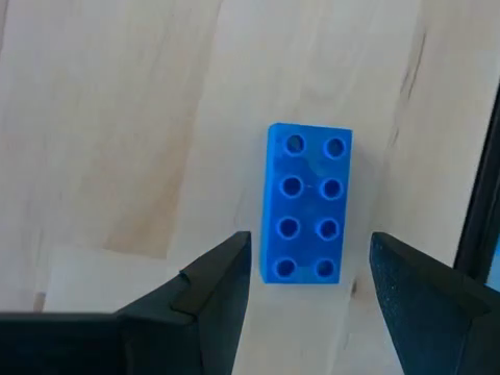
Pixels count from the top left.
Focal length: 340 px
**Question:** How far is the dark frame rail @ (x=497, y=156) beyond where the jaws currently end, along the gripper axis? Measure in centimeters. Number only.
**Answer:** 7.2

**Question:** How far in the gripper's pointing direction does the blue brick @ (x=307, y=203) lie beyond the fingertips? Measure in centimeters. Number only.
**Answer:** 2.7

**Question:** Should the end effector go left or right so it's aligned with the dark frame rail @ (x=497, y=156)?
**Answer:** right

